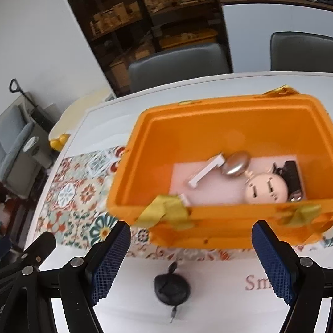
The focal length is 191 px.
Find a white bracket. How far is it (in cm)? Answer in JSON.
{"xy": [206, 171], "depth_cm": 32.4}
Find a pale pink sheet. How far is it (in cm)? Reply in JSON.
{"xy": [213, 189], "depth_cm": 34.6}
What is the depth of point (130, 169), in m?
0.250
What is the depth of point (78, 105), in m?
1.433
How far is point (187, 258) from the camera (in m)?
0.293
